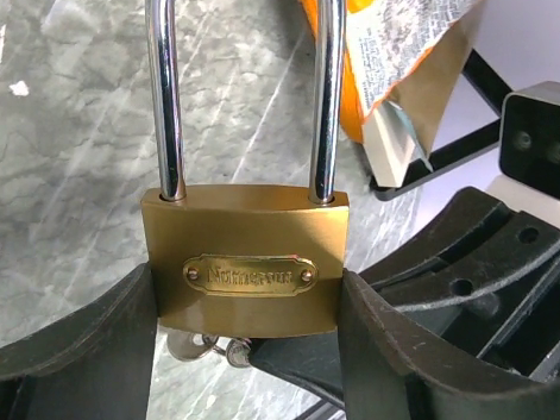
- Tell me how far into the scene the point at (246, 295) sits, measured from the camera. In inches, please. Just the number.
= 5.3
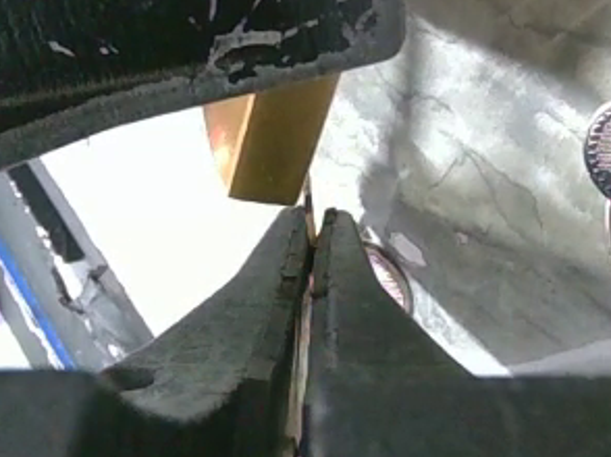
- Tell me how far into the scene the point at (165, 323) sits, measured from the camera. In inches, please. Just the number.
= 10.5
